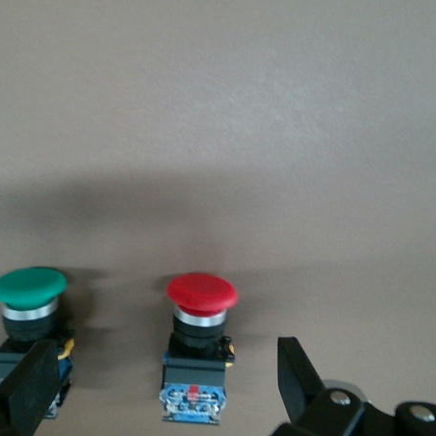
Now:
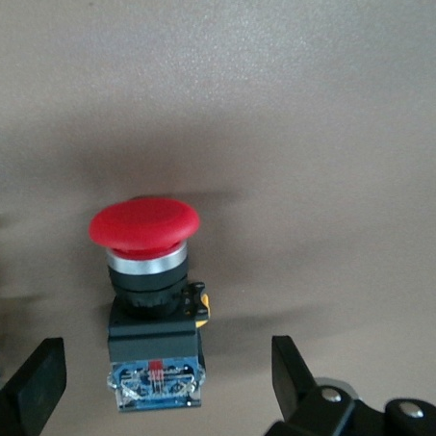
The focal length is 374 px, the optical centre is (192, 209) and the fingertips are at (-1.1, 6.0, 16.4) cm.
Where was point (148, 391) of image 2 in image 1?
[185, 407]
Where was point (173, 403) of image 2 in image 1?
[200, 420]
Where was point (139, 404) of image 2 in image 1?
[177, 416]
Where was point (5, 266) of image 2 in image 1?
[97, 304]
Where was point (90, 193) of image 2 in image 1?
[166, 263]
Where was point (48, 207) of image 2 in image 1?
[134, 269]
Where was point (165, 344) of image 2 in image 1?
[202, 375]
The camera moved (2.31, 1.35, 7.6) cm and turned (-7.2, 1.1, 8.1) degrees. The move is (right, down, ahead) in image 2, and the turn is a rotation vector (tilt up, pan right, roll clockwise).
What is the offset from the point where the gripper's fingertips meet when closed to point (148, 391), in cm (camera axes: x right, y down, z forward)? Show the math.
Match in image 1: (185, 407)
Lens distortion: small
With the camera's turn undone = (185, 407) rotated by (7.2, -1.1, -8.1) degrees = (202, 350)
Shift in x = 202 - 148 = 54 px
Pixels from centre = 202 - 192 = 10 px
Depth = (focal length × move right - pixels from centre × move ahead) / shift = (374 × 2.31 - 10 × 7.6) / 54 = (863.94 - 76) / 54 = 787.94 / 54 = 14.6 cm
Right of the camera = (x - centre x) × depth / focal length = (148 - 192) × 14.6 / 374 = -1.7 cm
Down from the camera = (y - centre y) × depth / focal length = (391 - 209) × 14.6 / 374 = 7.1 cm
From the fingertips = (right, down, depth) - fingertips = (-1.7, 7.1, 14.6) - (-1.1, 6.0, 16.4) = (-0.6, 1.1, -1.8) cm
If I closed now, would that point be between the fingertips? yes
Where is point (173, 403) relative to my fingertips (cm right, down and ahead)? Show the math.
Match in image 1: (200, 420)
Lens distortion: small
With the camera's turn undone = (200, 420) rotated by (7.2, -1.1, -8.1) degrees = (217, 359)
Shift in x = 217 - 173 = 44 px
Pixels from centre = 217 - 192 = 25 px
Depth = (focal length × move right - pixels from centre × move ahead) / shift = (374 × 2.31 - 25 × 7.6) / 44 = (863.94 - 190) / 44 = 673.94 / 44 = 15.3 cm
Right of the camera = (x - centre x) × depth / focal length = (173 - 192) × 15.3 / 374 = -0.8 cm
Down from the camera = (y - centre y) × depth / focal length = (403 - 209) × 15.3 / 374 = 7.9 cm
From the fingertips = (right, down, depth) - fingertips = (-0.8, 7.9, 15.3) - (-1.1, 6.0, 16.4) = (0.3, 1.9, -1.1) cm
If I closed now, would that point be between the fingertips? no
